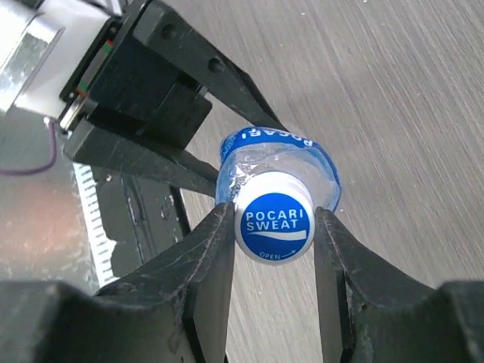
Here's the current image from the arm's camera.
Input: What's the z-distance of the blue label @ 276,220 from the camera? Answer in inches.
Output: 5.5 inches
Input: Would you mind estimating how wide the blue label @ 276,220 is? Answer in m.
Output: 0.023 metres
